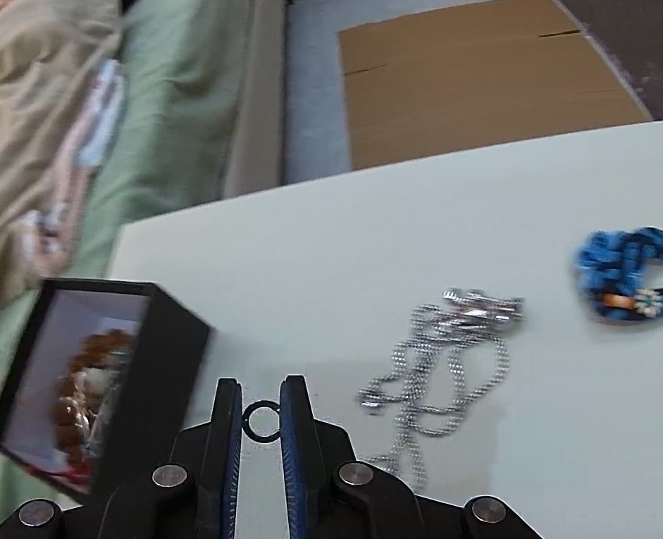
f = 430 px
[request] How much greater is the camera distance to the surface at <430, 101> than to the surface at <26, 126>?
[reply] about 516 mm
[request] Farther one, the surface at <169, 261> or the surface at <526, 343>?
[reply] the surface at <169, 261>
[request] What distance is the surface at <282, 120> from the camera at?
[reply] about 1052 mm
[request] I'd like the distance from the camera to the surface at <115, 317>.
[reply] about 269 mm
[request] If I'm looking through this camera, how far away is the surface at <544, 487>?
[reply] about 157 mm
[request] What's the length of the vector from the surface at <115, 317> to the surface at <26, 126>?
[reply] about 332 mm
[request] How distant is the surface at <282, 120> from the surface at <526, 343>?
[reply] about 977 mm
